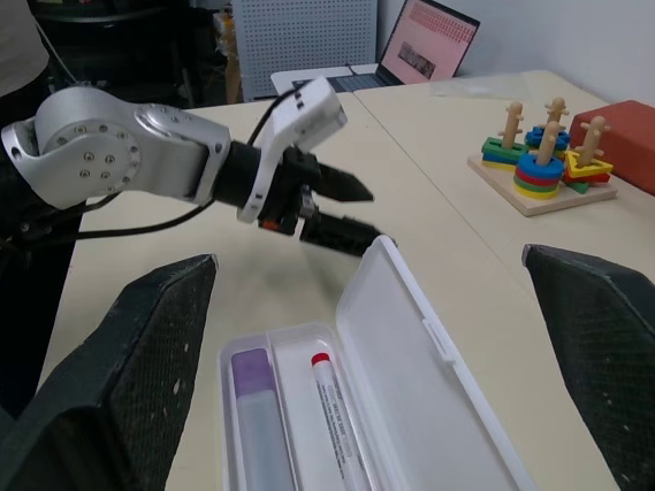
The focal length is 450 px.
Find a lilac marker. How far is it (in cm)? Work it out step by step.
Pixel: (267, 465)
Opposite edges: (238, 424), (280, 418)
Span in pixels = sqrt((280 - 238)^2 + (424 - 418)^2) = 42 px
Real span ≈ 2.9 cm
Depth = focal length * real span / span in pixels = 450 * 2.9 / 42 = 31.1 cm
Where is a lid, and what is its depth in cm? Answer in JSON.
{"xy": [397, 386], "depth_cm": 27.7}
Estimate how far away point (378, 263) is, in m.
0.30
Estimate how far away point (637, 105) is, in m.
0.65
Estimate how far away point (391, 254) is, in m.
0.28
